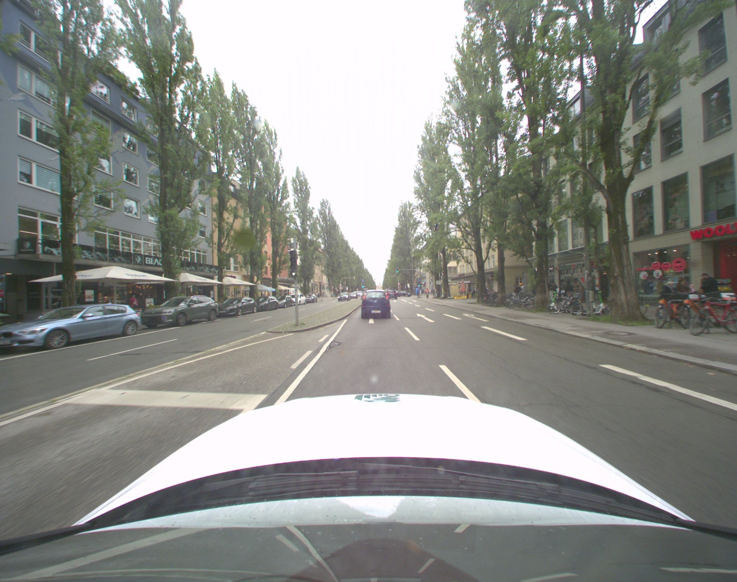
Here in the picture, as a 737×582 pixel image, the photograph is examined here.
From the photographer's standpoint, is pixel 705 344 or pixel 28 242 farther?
pixel 28 242

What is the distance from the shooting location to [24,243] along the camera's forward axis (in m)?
16.8

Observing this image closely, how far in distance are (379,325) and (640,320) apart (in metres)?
10.3

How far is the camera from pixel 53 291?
19.2 metres

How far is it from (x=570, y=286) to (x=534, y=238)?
8.50 m

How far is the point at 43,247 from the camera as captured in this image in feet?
58.4

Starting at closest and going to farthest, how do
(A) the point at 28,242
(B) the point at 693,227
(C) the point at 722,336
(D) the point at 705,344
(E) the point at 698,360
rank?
(E) the point at 698,360 < (D) the point at 705,344 < (C) the point at 722,336 < (B) the point at 693,227 < (A) the point at 28,242

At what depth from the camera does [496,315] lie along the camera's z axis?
613 inches

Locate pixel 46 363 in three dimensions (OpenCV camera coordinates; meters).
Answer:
(-8.44, 1.88, 7.11)

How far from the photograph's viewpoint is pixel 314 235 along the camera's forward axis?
59.3 metres

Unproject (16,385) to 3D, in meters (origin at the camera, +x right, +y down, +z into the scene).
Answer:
(-6.66, 1.77, 5.15)

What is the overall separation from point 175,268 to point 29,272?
736 centimetres

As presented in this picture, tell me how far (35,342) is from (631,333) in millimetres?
18669

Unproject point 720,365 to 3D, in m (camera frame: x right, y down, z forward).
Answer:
(6.62, 1.43, 5.26)

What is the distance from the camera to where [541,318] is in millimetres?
13349

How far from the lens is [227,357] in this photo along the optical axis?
255 inches

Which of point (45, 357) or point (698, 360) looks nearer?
point (698, 360)

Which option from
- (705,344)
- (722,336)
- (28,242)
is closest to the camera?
(705,344)

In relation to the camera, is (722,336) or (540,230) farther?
(540,230)

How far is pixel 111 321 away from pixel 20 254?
1257cm

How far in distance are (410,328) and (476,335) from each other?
2.77m

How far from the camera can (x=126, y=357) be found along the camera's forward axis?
7.21 meters

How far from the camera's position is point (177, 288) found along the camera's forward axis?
71.7 ft
